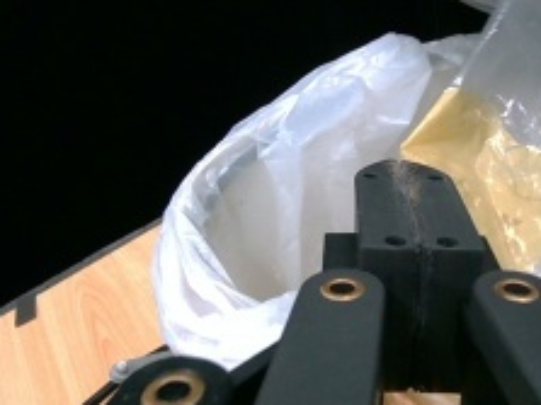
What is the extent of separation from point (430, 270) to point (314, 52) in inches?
39.65

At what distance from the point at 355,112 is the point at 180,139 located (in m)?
0.76

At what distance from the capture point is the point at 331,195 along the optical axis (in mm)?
263

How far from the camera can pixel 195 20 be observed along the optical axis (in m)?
0.91

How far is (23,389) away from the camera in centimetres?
52.8

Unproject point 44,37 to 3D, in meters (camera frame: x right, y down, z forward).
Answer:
(-0.325, -0.242, 0.824)

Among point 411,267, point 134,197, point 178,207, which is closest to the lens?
point 411,267

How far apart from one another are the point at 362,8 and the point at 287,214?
89.9 centimetres

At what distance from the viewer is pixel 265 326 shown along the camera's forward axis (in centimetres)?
15.1

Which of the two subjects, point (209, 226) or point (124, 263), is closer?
point (209, 226)

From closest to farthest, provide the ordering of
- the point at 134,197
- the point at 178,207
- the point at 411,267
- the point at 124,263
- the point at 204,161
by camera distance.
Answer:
the point at 411,267 < the point at 178,207 < the point at 204,161 < the point at 124,263 < the point at 134,197

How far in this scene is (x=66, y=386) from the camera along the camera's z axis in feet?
1.68

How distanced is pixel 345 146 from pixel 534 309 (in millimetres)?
197

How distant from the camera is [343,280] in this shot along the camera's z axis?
7.6 cm

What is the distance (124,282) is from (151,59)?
0.44m

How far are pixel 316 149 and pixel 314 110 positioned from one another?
2.0cm

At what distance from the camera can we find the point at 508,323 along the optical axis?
6.4 cm

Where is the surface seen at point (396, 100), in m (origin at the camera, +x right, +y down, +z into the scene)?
(0.064, -0.052, 0.259)

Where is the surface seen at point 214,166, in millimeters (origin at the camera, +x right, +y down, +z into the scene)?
(-25, -17, 254)

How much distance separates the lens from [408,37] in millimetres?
283

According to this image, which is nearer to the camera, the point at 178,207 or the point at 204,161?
the point at 178,207

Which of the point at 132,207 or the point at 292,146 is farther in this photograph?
the point at 132,207

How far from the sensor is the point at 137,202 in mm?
1000
